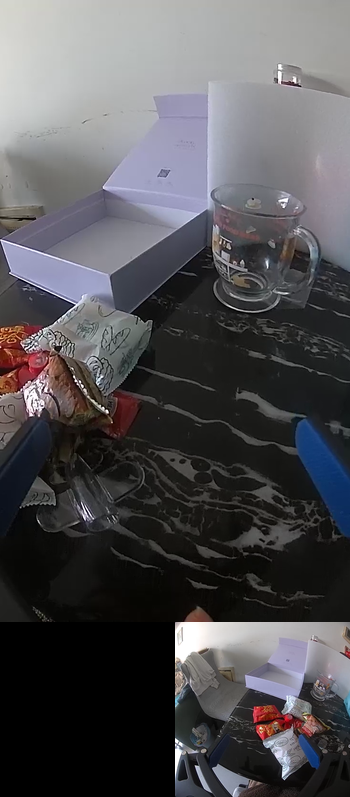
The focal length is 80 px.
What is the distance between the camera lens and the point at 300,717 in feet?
0.70

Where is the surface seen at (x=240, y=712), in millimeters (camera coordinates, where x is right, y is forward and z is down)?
(-71, 260, 10)

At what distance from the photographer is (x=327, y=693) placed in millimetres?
266

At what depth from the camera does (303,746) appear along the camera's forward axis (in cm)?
8.9

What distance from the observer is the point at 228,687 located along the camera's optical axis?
2.715ft

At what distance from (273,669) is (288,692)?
25.8 centimetres

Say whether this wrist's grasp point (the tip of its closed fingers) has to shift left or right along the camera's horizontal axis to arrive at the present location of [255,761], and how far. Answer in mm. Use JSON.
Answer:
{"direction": "left", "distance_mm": 21}

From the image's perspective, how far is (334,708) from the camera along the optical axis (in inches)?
10.83

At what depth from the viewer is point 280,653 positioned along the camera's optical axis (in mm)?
433

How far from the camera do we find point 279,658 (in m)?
0.42

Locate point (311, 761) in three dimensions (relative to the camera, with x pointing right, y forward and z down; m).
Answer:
(0.051, 0.063, 0.055)

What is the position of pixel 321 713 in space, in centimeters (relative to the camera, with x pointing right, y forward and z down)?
(22.7, 25.7, 1.6)

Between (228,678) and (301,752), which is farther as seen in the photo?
(228,678)

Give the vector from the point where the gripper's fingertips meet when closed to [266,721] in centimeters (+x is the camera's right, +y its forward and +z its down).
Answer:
(0.7, 10.8, 0.2)

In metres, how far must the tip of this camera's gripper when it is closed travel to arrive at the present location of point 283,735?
0.06

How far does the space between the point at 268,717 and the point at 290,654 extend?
44.5 centimetres

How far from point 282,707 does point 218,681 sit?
0.80 meters

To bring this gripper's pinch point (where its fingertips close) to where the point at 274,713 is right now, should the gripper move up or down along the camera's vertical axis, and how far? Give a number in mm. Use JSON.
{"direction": "up", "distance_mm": 21}

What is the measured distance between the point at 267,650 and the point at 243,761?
0.78 metres

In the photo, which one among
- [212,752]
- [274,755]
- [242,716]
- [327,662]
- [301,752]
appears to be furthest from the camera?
[327,662]

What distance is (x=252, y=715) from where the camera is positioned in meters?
0.25

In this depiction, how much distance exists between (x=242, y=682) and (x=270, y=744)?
0.93 metres

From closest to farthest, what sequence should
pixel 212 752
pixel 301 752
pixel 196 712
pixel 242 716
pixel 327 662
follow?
pixel 212 752, pixel 301 752, pixel 242 716, pixel 327 662, pixel 196 712

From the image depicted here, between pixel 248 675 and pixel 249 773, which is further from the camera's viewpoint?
pixel 248 675

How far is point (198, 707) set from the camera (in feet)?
2.24

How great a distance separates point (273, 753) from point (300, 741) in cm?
8.5

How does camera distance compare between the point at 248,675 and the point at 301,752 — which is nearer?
the point at 301,752
